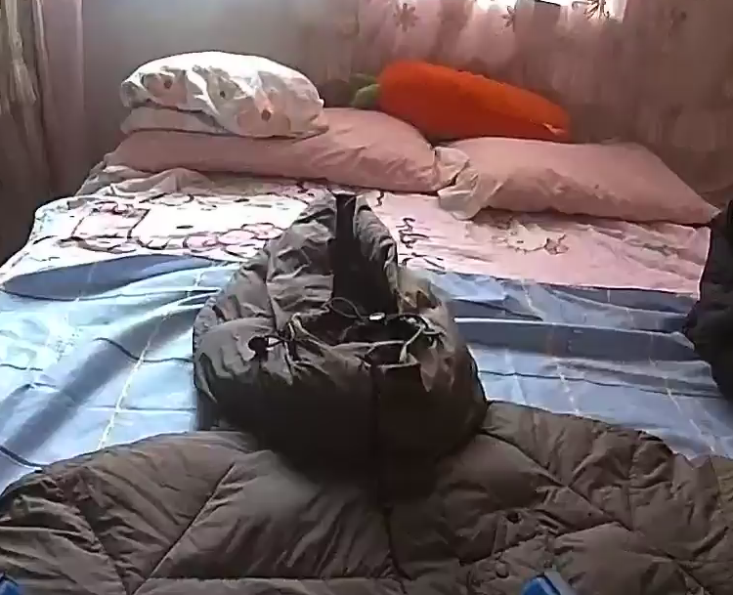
As far as I can tell, point (x=155, y=176) is 115.3 centimeters from the camera.
In camera coordinates, point (x=495, y=354) has a depth of 72.1 centimeters.
Along the camera's viewing axis, point (x=116, y=510) is 39.1 centimeters out.
